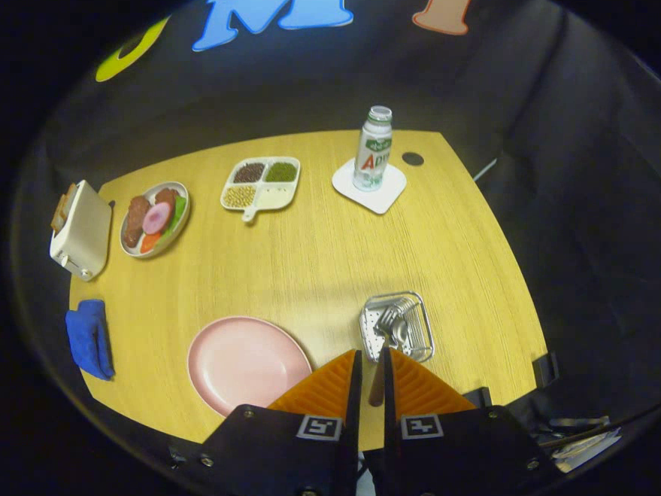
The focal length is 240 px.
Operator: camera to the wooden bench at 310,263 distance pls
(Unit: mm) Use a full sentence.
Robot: The wooden bench at 310,263 sits 408 mm from the camera.
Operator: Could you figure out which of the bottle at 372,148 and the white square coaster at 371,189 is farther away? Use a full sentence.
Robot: Measured from the camera, the farther of the bottle at 372,148 and the white square coaster at 371,189 is the white square coaster.
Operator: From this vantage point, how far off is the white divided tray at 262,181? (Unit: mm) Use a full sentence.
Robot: Relative to the camera, the white divided tray at 262,181 sits at a depth of 486 mm.
